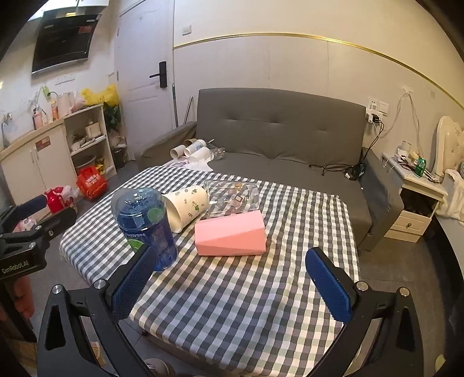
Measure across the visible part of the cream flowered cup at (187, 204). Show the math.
True size ~ 6.1 cm
Edges: (183, 188), (192, 221)
Size in pixels = sqrt((192 - 183)**2 + (221 - 188)**2) = 34 px
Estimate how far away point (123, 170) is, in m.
1.765
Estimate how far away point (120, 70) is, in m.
1.348
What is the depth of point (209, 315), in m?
0.182
